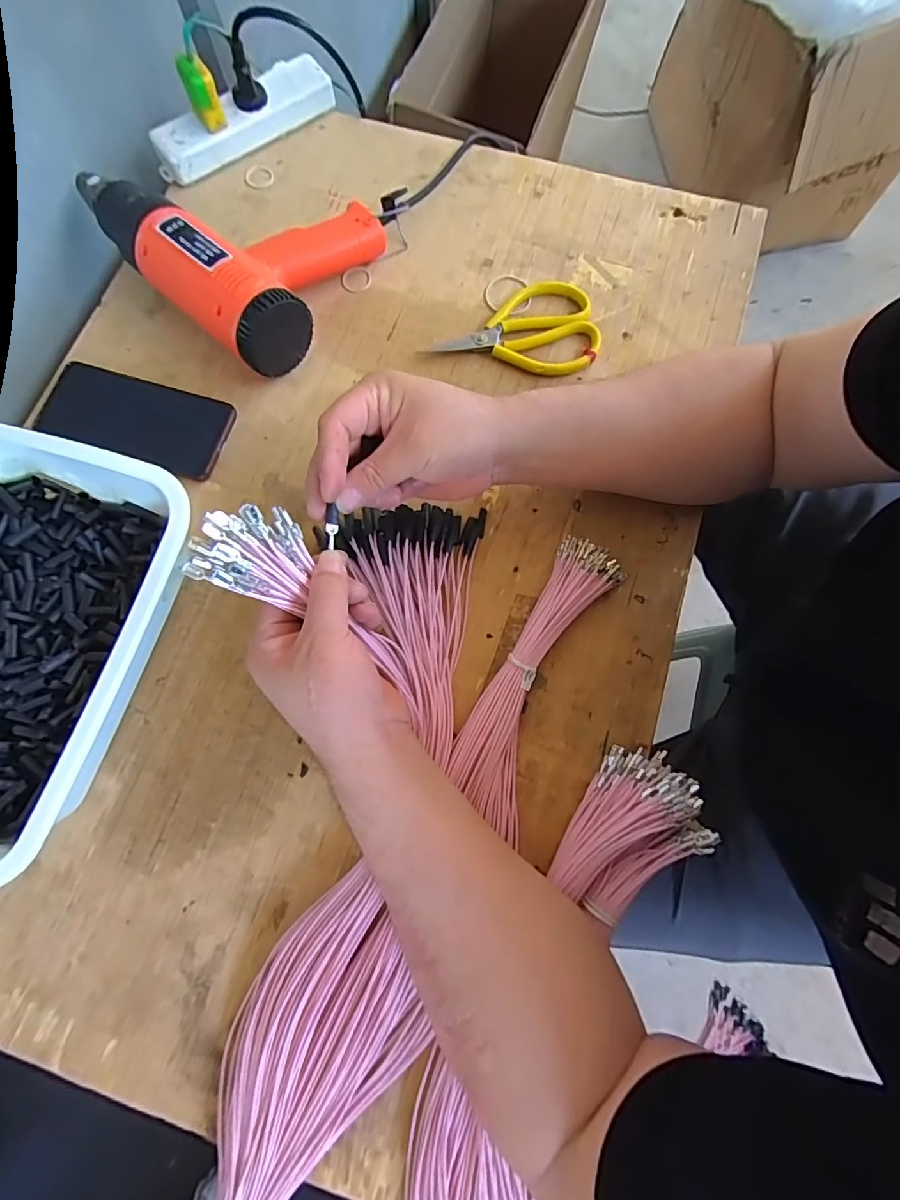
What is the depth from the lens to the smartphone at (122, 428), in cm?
44.7
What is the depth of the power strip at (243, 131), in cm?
51.6
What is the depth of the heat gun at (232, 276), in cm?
46.0
